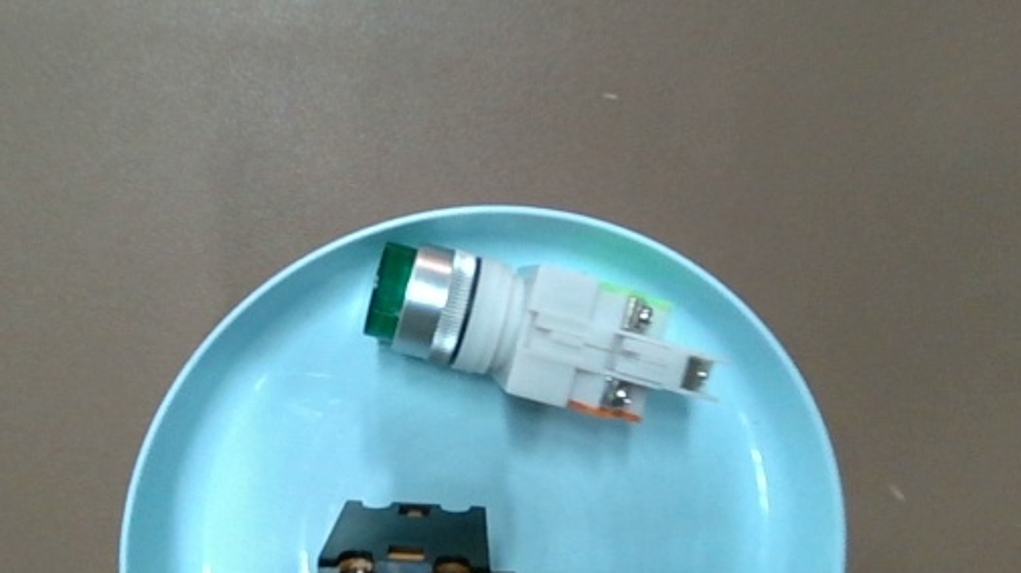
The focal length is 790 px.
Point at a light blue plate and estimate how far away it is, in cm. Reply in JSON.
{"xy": [677, 543], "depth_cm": 21.7}
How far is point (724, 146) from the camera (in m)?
0.210
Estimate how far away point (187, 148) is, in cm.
20.0
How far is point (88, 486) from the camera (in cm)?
20.7
